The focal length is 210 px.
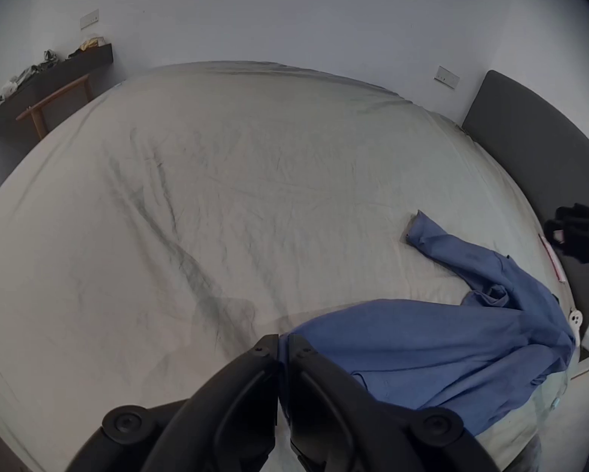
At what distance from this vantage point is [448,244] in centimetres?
25.3

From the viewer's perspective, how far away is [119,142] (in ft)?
0.999

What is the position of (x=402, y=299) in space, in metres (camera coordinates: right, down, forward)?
(0.116, 0.067, 0.205)

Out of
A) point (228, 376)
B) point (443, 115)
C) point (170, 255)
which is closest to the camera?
point (228, 376)

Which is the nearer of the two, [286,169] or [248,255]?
[248,255]

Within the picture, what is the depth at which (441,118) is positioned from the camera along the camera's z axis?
0.954 metres

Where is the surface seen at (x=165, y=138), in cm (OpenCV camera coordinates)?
(-23.4, -18.2, 32.3)

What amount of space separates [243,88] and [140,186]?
0.495 m

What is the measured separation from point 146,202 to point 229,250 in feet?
0.452

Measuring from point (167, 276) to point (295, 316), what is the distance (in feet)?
0.422

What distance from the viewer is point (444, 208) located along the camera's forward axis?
34.1cm

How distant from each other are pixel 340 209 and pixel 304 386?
0.772ft

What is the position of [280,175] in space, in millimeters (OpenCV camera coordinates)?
(-20, -87, 300)

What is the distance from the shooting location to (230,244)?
0.710 feet

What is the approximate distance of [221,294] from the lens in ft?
0.602

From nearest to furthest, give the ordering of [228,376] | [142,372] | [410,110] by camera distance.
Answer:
[228,376], [142,372], [410,110]

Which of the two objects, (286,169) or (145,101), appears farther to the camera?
(145,101)

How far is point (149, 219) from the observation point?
0.707ft

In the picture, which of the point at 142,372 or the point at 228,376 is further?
the point at 142,372

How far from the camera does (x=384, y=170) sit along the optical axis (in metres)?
0.368

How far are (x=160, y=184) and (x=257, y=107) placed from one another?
1.058 ft

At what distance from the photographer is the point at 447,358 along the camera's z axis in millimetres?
176

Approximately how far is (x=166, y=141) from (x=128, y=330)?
1.055ft
